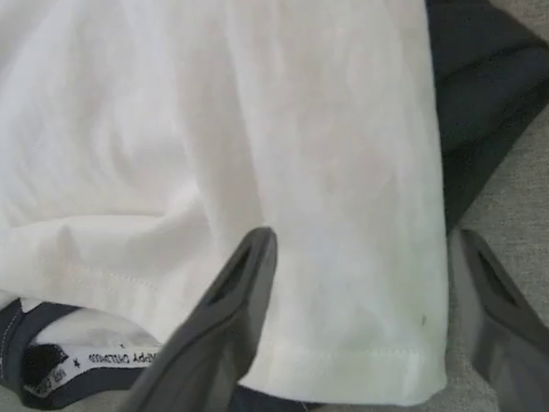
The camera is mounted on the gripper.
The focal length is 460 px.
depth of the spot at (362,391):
5.7in
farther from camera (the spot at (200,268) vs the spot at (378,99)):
the spot at (200,268)
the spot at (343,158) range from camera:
5.0in
